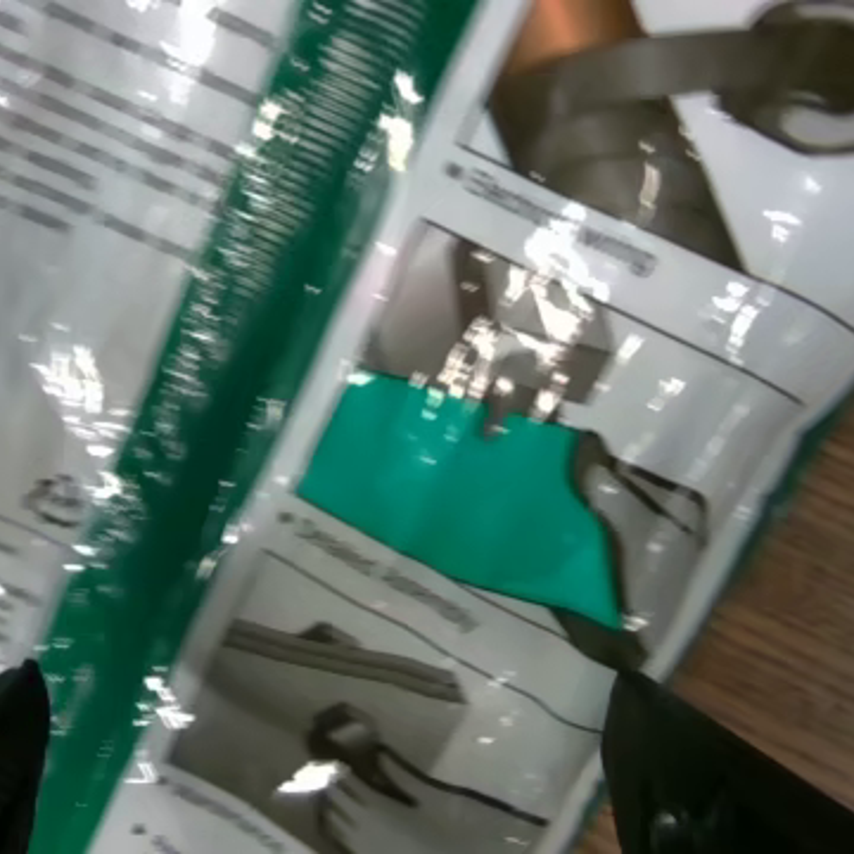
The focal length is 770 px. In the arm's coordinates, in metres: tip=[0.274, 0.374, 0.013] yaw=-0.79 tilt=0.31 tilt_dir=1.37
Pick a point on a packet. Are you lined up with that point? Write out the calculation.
Packet: pixel (335, 589)
Spot straight below the gripper: (336, 671)
Gap right in the image ≈ 0.000 m
Gap up in the image ≈ 0.011 m
Image right, in the arm's axes = (cos(yaw), sin(yaw)) = (cos(-0.79), sin(-0.79)) = (0.704, -0.710)
Image up, in the arm's axes = (-sin(yaw), cos(yaw)) = (0.710, 0.704)
Move = gap right × image right + gap up × image up = 0.000 × (0.704, -0.710) + 0.011 × (0.710, 0.704) = (0.008, 0.008) m
Goal = tip + move = (0.274, 0.374) + (0.008, 0.008) = (0.282, 0.382) m
Length of the move = √(0.008² + 0.008²) = 0.011 m
Lined up (within 0.02 m)? 0.011 < 0.02, so yes
